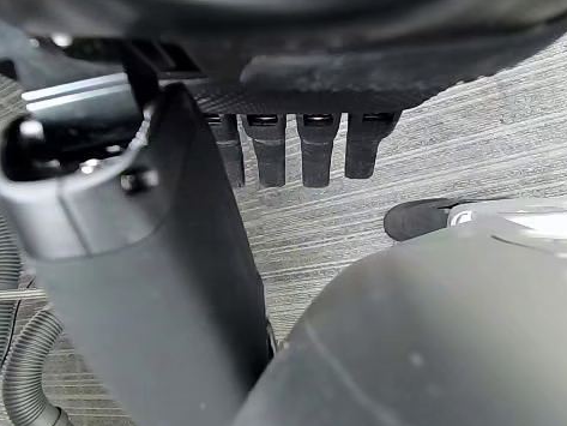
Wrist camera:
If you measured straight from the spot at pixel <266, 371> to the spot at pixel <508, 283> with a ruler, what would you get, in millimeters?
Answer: About 73 mm.
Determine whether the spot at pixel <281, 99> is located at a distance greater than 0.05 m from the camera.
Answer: Yes.
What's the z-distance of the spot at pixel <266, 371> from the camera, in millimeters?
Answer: About 73 mm.
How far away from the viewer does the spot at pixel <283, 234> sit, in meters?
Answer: About 0.661 m.
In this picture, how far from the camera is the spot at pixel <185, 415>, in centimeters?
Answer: About 6.5 cm.
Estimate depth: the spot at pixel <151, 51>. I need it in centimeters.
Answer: About 5.4 cm.
